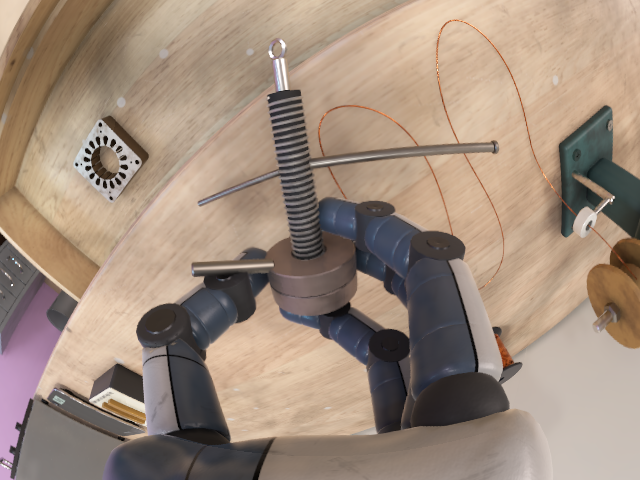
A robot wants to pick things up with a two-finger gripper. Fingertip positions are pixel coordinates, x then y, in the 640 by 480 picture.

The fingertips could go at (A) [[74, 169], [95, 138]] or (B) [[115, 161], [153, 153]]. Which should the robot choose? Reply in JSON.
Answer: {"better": "B", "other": "finger_hits_object"}

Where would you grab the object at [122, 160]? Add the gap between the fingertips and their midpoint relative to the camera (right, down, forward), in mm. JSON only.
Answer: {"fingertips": [[91, 187], [113, 159]], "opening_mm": 62, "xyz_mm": [-285, -86, 273]}

